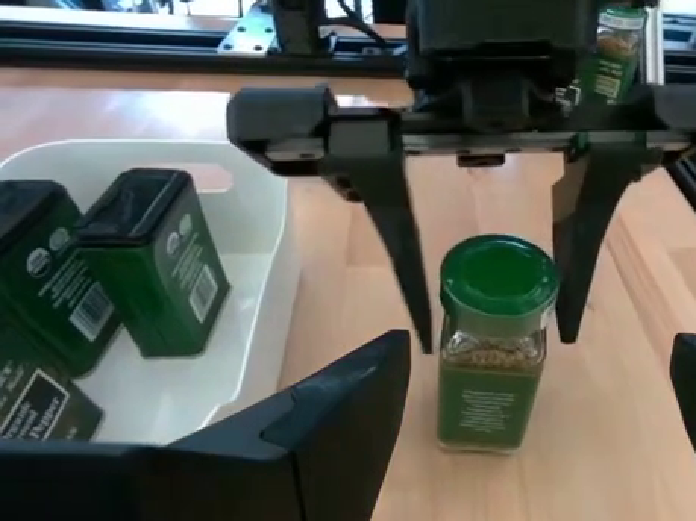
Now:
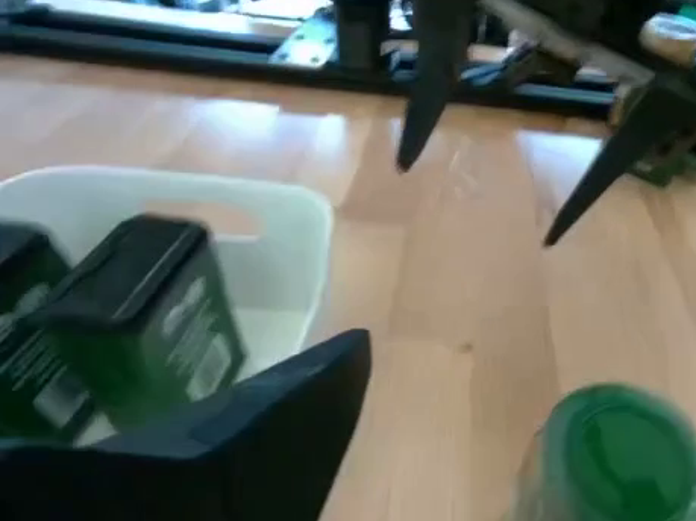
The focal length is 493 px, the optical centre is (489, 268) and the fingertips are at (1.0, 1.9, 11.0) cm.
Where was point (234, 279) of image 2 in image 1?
[212, 223]
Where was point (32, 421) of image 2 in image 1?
[69, 334]
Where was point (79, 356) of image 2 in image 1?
[105, 270]
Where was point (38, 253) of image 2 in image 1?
[58, 202]
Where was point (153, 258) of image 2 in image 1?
[152, 195]
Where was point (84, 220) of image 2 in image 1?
[83, 181]
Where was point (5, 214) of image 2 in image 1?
[22, 176]
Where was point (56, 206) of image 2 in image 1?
[63, 169]
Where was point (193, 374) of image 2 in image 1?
[191, 291]
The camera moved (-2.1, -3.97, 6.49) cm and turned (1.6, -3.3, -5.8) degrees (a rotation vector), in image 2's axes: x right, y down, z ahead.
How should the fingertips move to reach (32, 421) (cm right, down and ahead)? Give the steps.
Match in image 1: (69, 334)
Lens distortion: small
Corrected for the turn = (69, 334) rotated by (-1.6, 3.3, 5.8) degrees = (110, 305)
Shift in y = 305 - 421 = -116 px
Pixels from centre = 305 - 268 = 37 px
Depth = (focal length × move down - pixels from centre × move ahead) / shift = (493 × (-3.97) - 37 × 6.49) / (-116) = (-1957.21 - 240.13) / (-116) = -2197.34 / (-116) = 18.9 cm
Right of the camera ≈ -17.7 cm
Down from the camera ≈ 6.0 cm
Offset = (right, down, depth) - fingertips = (-17.7, 6.0, 18.9) - (1.0, 1.9, 11.0) = (-18.7, 4.1, 7.9) cm
Would the fingertips close on that exact spot? no
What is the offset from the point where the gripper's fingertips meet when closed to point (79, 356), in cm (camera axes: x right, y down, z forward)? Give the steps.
Match in image 1: (105, 270)
Lens distortion: small
Corrected for the turn = (105, 270) rotated by (-1.6, 3.3, 5.8) degrees = (150, 248)
Shift in y = 248 - 356 = -108 px
Pixels from centre = 248 - 268 = -20 px
Depth = (focal length × move down - pixels from centre × move ahead) / shift = (493 × (-3.97) - (-20) × 6.49) / (-108) = (-1957.21 - (-129.8)) / (-108) = -1827.41 / (-108) = 16.9 cm
Right of the camera ≈ -14.3 cm
Down from the camera ≈ 3.1 cm
Offset = (right, down, depth) - fingertips = (-14.3, 3.1, 16.9) - (1.0, 1.9, 11.0) = (-15.3, 1.2, 5.9) cm
Would the fingertips close on that exact spot? no
